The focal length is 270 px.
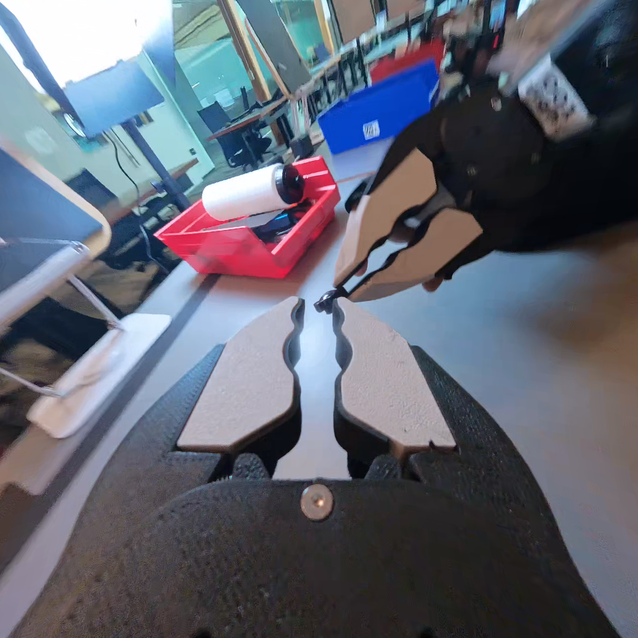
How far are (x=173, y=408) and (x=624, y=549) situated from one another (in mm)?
220

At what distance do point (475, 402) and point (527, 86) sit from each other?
18.0cm

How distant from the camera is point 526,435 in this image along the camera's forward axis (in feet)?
0.585

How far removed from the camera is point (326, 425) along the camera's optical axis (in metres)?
0.237

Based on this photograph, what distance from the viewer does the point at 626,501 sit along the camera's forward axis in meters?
0.143

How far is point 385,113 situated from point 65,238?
0.731 meters

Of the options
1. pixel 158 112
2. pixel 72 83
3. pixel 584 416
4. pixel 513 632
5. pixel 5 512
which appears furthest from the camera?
pixel 158 112

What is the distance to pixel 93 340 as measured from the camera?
1.797 meters

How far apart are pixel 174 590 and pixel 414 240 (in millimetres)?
177

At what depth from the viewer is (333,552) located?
0.044 m

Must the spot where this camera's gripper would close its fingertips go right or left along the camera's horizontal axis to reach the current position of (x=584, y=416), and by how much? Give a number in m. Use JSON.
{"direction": "right", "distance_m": 0.173}

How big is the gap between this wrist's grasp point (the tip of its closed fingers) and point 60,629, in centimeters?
12.4

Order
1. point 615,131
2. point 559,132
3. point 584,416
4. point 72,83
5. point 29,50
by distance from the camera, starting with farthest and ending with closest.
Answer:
point 72,83 > point 29,50 > point 615,131 > point 584,416 > point 559,132

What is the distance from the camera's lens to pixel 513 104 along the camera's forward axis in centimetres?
15.7

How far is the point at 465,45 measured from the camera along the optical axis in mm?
670

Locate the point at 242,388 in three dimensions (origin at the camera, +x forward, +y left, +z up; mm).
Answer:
(78, 22, -20)

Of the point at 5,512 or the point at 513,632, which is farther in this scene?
the point at 5,512

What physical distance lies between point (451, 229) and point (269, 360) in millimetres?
139

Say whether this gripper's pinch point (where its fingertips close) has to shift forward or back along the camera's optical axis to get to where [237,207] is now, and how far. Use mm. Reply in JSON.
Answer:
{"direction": "forward", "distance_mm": 375}

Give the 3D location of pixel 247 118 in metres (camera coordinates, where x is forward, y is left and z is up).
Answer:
(2.677, 0.713, 2.002)

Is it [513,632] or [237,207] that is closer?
[513,632]

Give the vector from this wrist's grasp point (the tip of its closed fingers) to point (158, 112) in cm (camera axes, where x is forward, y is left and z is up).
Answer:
(469.4, 289.8, 372.4)

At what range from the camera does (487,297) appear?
26.4 centimetres

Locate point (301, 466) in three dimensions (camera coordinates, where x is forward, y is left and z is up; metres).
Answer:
(0.221, 0.015, -0.122)

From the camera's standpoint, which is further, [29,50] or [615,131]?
[29,50]

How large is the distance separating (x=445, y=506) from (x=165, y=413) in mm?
68

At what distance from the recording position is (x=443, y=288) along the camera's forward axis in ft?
0.958
